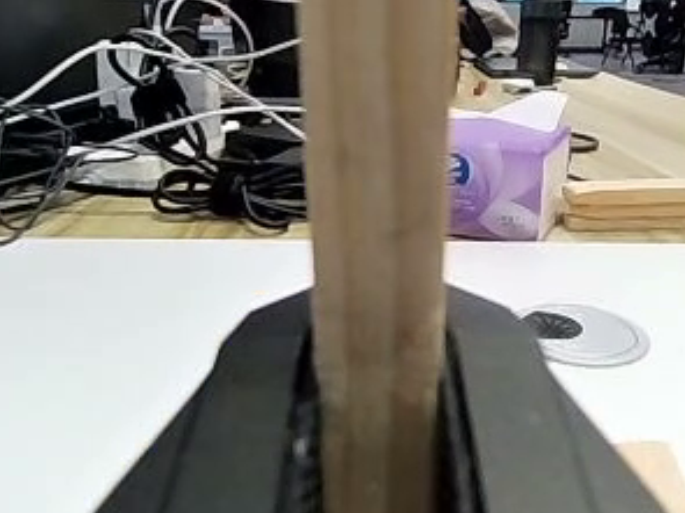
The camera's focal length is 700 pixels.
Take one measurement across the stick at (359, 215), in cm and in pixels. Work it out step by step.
Actual size ≈ 1.2 cm
Opposite edges: (311, 216), (444, 215)
Apparent size = sqrt((444 - 311)^2 + (216 - 215)^2) = 133 px
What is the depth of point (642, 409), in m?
0.261
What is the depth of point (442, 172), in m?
0.063
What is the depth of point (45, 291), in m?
0.350
